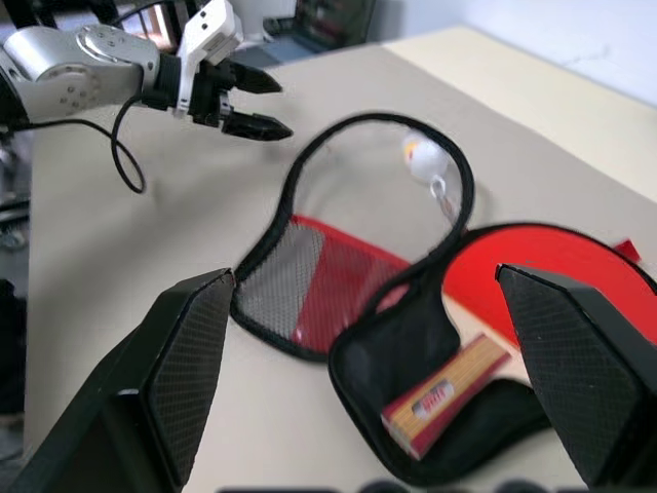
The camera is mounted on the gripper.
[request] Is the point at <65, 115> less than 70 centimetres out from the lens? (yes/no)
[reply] Yes
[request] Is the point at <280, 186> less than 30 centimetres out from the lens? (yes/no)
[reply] No
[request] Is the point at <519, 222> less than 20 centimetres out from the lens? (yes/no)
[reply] No
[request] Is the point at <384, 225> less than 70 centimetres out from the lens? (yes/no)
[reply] Yes
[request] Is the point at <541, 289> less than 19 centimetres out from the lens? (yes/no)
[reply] Yes
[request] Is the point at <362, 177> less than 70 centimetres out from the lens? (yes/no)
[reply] Yes
